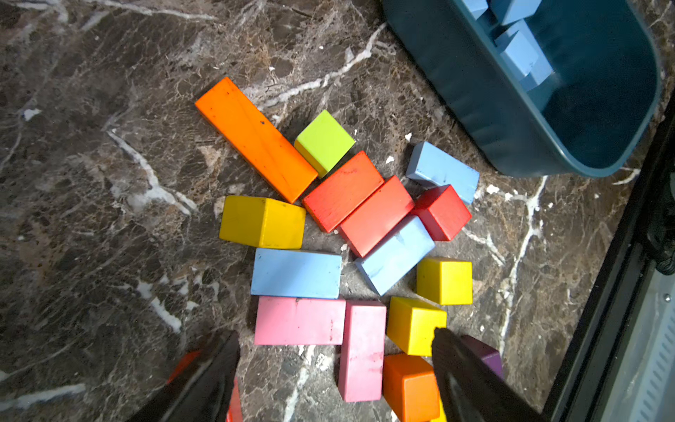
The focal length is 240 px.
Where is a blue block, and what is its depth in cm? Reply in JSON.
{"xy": [289, 273], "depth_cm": 15.8}
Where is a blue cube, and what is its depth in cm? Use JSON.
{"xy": [434, 169], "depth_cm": 19.5}
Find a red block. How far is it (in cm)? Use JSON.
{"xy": [366, 226], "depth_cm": 17.6}
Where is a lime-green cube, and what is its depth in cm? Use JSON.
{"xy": [324, 141], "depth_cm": 15.8}
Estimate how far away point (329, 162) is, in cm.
15.8
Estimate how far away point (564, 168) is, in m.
0.174
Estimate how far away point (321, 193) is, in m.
0.169
